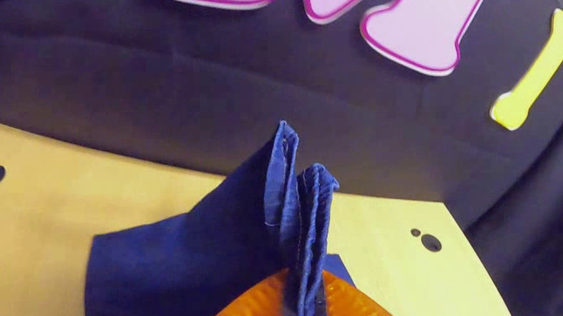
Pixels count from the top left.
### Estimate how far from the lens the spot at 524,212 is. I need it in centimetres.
approximately 53.8 cm

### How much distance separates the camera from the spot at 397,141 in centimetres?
approximately 38.6 cm

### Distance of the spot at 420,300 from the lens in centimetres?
approximately 35.4 cm

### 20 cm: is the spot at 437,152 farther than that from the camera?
yep

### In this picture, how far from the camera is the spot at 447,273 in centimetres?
approximately 41.4 cm

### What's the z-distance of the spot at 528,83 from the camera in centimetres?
approximately 30.1 cm

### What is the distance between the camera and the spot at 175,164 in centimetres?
approximately 43.6 cm

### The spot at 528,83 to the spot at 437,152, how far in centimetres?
approximately 23.1 cm

